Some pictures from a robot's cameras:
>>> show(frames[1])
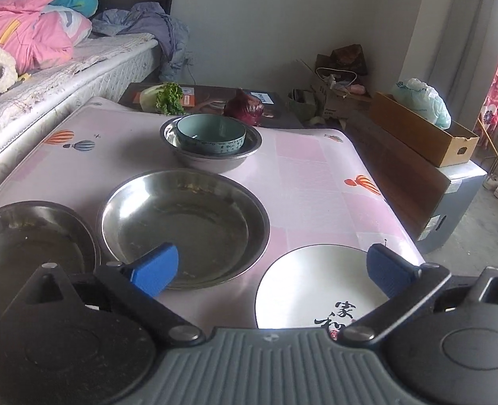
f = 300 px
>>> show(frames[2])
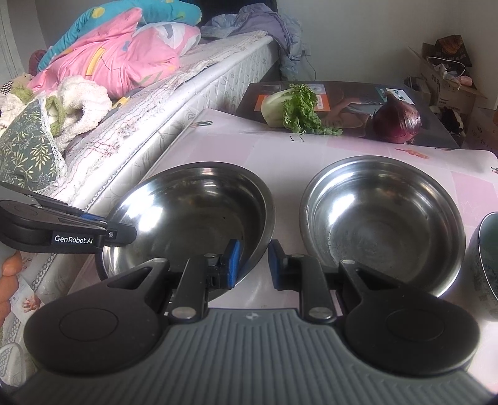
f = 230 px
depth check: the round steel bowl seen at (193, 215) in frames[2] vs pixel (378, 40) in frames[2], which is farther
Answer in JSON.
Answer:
{"answer": "pixel (378, 40) in frames[2]"}
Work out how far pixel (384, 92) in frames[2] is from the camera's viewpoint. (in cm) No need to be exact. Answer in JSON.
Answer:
{"answer_cm": 56}
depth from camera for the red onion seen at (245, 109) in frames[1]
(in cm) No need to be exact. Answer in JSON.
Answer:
{"answer_cm": 71}
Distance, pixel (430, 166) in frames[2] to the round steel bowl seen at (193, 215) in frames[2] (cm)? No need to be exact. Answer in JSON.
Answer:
{"answer_cm": 32}
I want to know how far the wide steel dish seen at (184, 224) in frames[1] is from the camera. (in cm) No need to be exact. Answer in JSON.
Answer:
{"answer_cm": 36}
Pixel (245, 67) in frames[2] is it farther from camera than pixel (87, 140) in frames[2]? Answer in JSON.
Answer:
{"answer": true}
